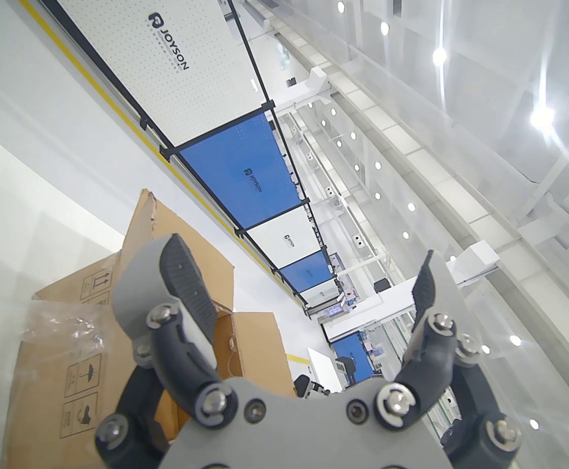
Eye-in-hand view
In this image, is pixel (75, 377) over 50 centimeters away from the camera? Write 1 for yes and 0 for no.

0

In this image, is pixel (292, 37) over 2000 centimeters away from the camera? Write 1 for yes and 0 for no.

0

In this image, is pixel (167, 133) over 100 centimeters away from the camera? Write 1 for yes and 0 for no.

1

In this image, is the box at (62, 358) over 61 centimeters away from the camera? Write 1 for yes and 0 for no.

0

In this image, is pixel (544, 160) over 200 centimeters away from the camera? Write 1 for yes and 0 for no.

1

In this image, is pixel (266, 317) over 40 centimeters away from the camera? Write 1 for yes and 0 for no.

1

